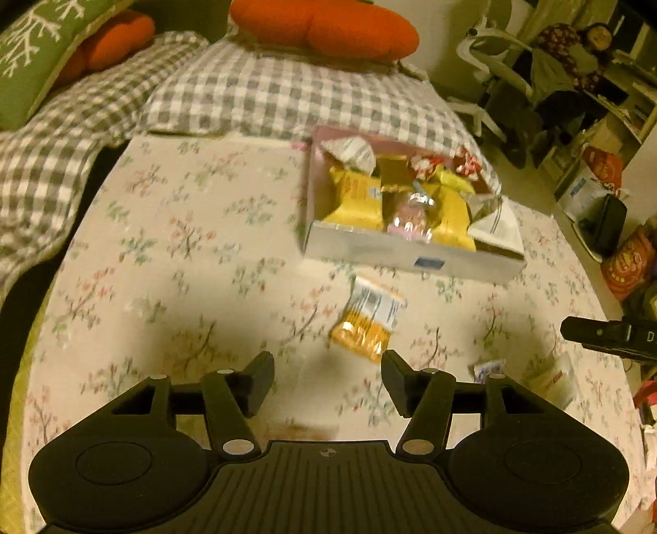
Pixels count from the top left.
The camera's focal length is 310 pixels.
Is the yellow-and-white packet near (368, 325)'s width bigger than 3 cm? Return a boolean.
True

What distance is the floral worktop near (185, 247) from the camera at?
About 25.9 cm.

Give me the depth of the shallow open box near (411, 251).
About 28.1 cm.

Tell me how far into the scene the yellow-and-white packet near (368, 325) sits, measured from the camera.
About 25.2 cm.

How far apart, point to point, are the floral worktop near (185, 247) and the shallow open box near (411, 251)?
About 21.0 cm.

